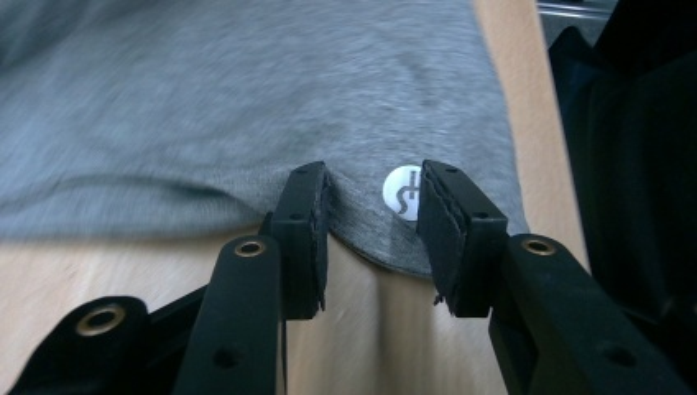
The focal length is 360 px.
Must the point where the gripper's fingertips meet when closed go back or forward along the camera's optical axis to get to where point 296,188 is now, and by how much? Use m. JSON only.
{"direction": "back", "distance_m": 0.023}

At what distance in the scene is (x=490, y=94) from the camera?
142 mm

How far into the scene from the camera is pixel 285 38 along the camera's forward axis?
0.140m

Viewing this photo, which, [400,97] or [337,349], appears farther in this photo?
[400,97]

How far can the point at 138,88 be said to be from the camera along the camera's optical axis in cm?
12.4

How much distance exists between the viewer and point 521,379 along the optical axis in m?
0.062

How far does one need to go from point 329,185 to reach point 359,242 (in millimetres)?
19

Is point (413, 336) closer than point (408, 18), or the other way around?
point (413, 336)

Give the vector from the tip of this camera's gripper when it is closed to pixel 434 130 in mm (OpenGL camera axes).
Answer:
(20, 25, -12)

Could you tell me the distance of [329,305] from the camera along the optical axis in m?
0.109

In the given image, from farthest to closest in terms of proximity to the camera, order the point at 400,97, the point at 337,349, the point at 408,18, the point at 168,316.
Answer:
the point at 408,18
the point at 400,97
the point at 337,349
the point at 168,316

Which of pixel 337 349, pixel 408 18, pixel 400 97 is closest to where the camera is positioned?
pixel 337 349

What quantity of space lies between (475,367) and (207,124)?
0.373ft

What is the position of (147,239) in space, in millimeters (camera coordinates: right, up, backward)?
(-60, -12, -106)

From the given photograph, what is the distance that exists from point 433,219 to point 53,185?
111mm

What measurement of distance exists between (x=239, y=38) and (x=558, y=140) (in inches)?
5.19

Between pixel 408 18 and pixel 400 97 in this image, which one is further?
pixel 408 18

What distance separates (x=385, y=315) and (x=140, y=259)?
0.074 meters

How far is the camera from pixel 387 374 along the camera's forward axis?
10.1 centimetres

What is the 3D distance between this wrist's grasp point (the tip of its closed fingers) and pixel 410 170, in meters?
0.015

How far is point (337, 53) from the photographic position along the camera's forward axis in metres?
0.138

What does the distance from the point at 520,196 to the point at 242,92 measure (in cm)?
10.3

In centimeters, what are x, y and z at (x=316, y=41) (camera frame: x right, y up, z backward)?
(-1.3, 6.2, -14.1)

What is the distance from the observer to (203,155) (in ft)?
0.377

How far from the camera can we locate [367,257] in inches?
4.20

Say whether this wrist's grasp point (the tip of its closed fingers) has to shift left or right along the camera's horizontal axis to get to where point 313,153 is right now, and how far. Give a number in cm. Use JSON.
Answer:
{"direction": "left", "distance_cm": 2.1}

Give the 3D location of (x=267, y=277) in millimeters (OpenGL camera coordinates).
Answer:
(-14, -13, -61)
